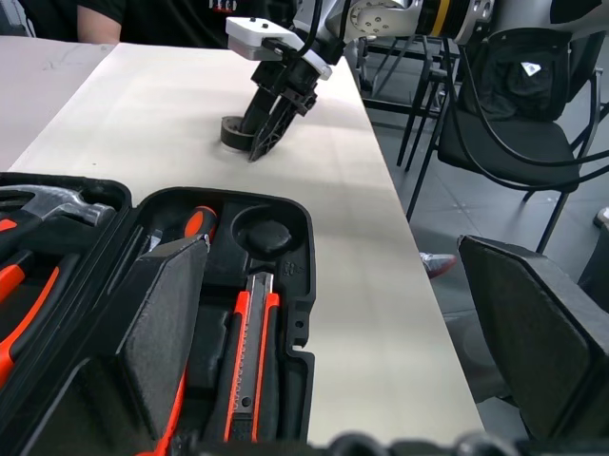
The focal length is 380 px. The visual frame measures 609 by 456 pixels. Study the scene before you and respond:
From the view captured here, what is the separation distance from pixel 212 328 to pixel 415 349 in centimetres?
13.3

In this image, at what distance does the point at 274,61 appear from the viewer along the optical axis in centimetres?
34.5

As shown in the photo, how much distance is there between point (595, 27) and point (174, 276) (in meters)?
0.353

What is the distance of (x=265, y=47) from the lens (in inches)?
12.80

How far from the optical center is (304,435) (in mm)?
190

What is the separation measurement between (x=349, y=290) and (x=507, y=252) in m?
0.201

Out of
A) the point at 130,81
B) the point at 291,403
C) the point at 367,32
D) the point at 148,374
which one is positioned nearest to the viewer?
the point at 148,374

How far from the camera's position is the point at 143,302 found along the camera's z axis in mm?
64

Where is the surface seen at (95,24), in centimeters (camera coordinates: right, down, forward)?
(-44.4, -44.1, 79.6)

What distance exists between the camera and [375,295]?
277 millimetres

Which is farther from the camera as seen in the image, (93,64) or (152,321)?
(93,64)

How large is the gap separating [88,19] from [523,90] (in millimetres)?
1283

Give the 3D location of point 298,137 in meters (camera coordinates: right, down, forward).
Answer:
(-0.004, -0.104, 0.429)

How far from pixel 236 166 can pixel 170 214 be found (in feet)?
0.332

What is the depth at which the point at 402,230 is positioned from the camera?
33.5 cm

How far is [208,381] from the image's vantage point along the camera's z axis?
8.03 inches

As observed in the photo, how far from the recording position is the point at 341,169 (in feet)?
1.297

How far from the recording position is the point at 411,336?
0.836ft

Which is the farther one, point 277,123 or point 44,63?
point 44,63

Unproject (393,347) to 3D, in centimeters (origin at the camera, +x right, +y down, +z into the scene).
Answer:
(6.1, 7.9, 24.7)

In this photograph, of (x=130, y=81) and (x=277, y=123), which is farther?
(x=130, y=81)

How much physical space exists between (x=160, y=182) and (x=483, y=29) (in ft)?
1.022

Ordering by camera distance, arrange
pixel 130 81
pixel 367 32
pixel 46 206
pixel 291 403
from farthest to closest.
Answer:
pixel 130 81
pixel 367 32
pixel 46 206
pixel 291 403
